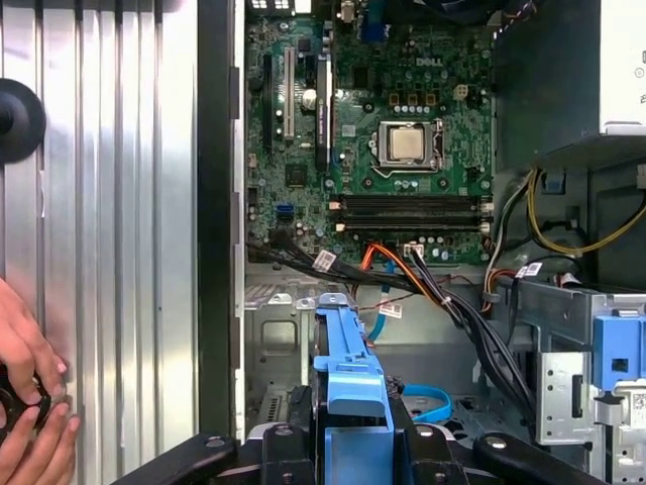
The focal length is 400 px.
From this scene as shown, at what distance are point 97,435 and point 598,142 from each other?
52.5 cm

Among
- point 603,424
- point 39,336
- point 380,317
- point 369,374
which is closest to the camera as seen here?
point 369,374

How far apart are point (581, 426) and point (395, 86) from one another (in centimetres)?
32.4

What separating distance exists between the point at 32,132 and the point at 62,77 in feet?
0.210

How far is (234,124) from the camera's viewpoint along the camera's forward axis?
24.2 cm

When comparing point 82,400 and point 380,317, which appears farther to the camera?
point 82,400

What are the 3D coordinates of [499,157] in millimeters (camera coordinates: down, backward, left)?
(-92, -401, -179)

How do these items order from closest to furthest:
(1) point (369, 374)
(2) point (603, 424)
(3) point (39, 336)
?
(1) point (369, 374)
(2) point (603, 424)
(3) point (39, 336)

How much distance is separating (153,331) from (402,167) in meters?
0.303

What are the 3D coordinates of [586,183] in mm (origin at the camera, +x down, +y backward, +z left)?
(-68, -413, -277)

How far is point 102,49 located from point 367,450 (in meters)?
0.457

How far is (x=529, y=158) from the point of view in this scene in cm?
34.6

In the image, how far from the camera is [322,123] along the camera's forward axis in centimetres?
32.4

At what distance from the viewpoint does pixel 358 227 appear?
38.0cm

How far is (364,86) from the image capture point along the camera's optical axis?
15.53 inches

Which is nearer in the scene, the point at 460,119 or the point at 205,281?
the point at 205,281

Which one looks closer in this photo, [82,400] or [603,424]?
[603,424]

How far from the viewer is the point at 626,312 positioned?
0.839 ft

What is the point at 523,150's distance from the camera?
13.99 inches

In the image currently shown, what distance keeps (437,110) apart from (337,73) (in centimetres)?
10.6

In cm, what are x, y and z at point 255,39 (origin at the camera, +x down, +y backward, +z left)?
(-20.5, -39.1, 6.5)

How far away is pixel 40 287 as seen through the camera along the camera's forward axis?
0.406 meters

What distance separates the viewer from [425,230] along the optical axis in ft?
1.289
